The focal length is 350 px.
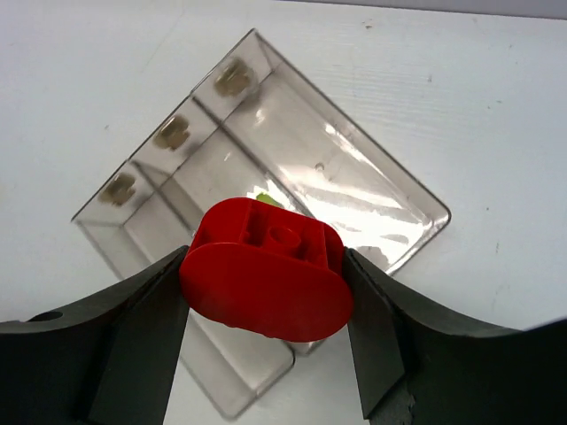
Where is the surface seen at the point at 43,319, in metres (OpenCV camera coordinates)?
(-0.051, 0.022, 0.073)

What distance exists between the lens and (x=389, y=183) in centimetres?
32.0

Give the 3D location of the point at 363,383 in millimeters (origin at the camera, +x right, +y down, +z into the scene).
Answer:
(26, 54, 112)

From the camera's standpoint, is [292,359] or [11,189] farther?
[11,189]

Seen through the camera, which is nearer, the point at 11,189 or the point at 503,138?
the point at 503,138

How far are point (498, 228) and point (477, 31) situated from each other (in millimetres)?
184

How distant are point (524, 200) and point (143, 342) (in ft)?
1.049

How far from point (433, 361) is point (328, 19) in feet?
1.218

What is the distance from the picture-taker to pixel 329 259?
0.435 feet

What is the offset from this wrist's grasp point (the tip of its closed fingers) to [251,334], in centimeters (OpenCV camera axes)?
(-2.5, 9.6, 18.4)

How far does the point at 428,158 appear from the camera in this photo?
0.316 m

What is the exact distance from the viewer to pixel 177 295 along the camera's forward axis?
0.123 meters

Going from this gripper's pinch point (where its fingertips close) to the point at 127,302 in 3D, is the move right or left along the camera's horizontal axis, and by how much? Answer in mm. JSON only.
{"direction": "left", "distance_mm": 33}

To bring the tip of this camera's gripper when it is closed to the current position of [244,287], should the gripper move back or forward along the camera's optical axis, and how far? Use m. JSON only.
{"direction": "back", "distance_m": 0.029}

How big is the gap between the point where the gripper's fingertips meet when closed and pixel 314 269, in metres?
0.038

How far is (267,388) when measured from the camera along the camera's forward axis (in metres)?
0.325

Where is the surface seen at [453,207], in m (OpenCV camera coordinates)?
(0.150, -0.009, 0.306)

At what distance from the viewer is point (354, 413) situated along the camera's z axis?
0.305 m

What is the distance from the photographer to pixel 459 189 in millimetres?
307

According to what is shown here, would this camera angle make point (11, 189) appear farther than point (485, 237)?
Yes

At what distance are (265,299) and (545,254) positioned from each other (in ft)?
0.910

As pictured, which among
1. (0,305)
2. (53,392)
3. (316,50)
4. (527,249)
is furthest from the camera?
(0,305)

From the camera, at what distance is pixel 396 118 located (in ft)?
1.069

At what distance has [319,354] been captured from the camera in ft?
1.043

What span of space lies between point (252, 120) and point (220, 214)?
24.3 centimetres

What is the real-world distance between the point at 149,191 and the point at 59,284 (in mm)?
153

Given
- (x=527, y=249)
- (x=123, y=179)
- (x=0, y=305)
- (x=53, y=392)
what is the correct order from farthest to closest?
(x=0, y=305) > (x=123, y=179) > (x=527, y=249) > (x=53, y=392)
